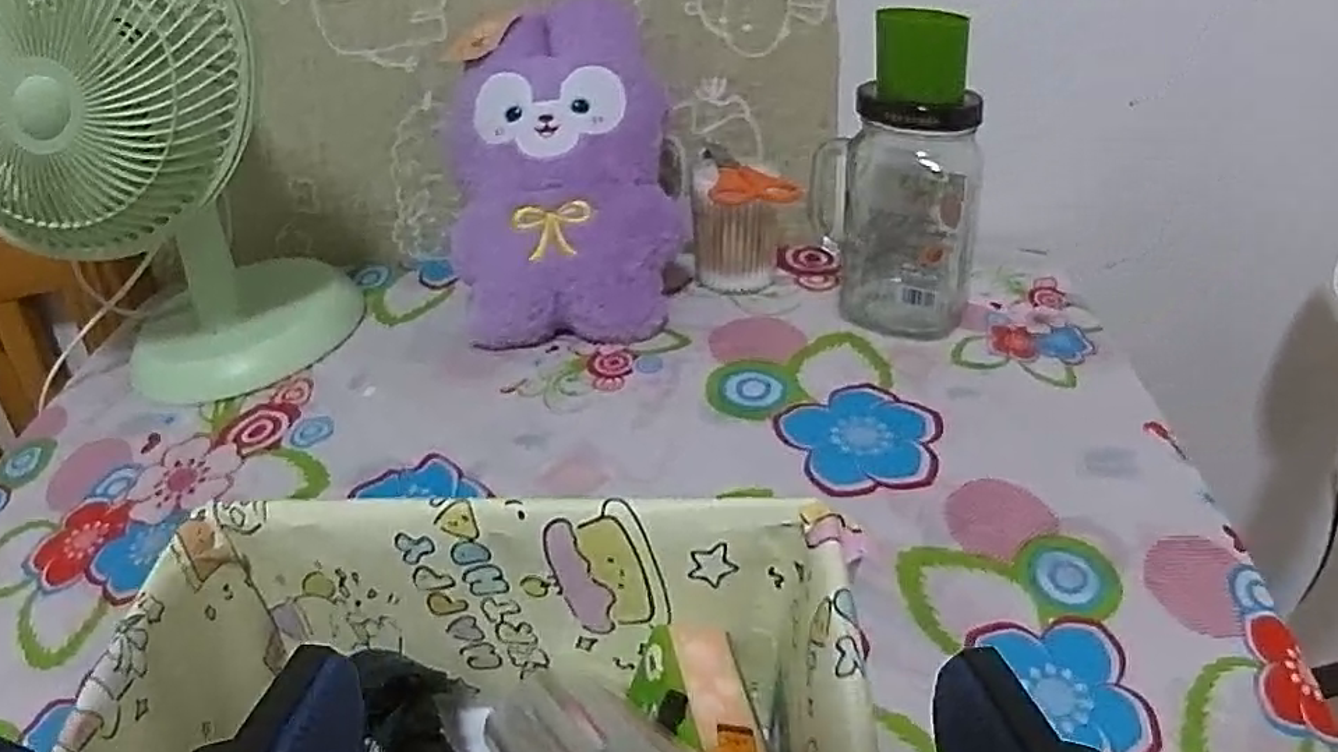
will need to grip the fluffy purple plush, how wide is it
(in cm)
around 12.2 cm
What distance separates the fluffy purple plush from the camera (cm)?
around 47.3 cm
